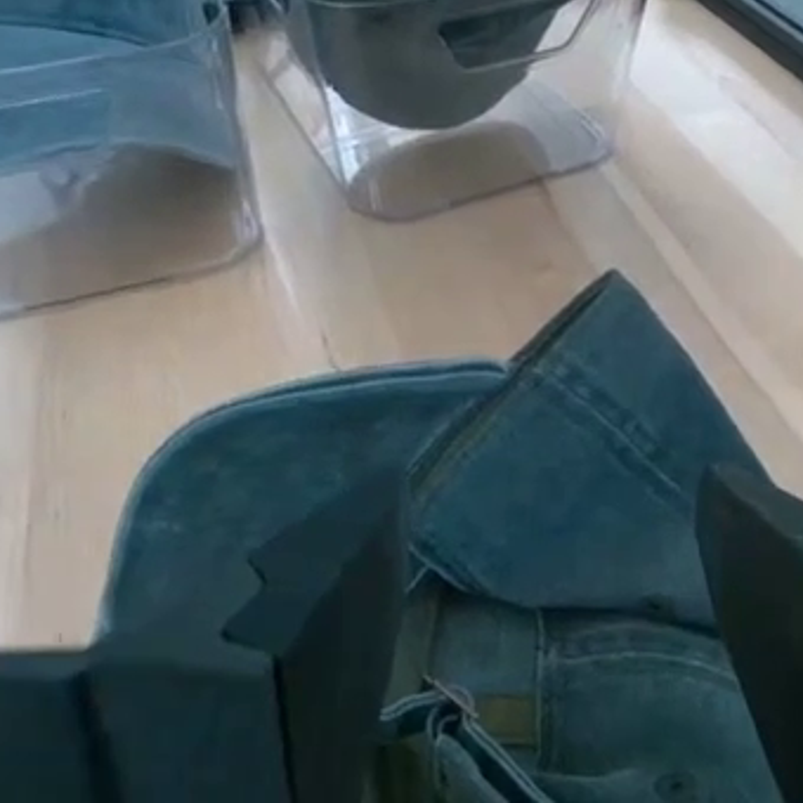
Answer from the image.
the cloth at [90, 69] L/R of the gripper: left
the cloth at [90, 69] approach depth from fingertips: 188 millimetres
